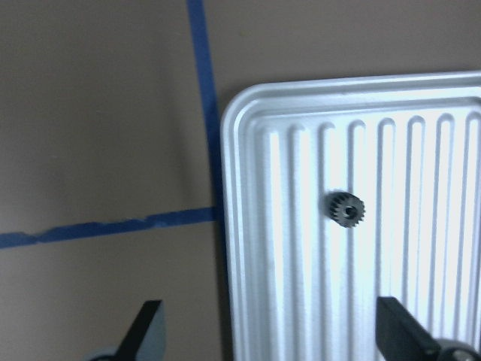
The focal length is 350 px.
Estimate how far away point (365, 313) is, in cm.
25.0
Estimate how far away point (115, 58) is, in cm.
21.4
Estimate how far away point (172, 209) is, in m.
0.231
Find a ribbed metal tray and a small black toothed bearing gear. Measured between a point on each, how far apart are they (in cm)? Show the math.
Ribbed metal tray: at (391, 141), depth ~ 23.1 cm
Small black toothed bearing gear: at (346, 207), depth ~ 22.4 cm
Offset in the image plane ~ 5.4 cm
Depth offset = 23.1 - 22.4 = 0.7 cm
Total distance = sqrt(offset in the image plane**2 + depth offset**2) = sqrt(5.4**2 + 0.7**2) = 5.4 cm
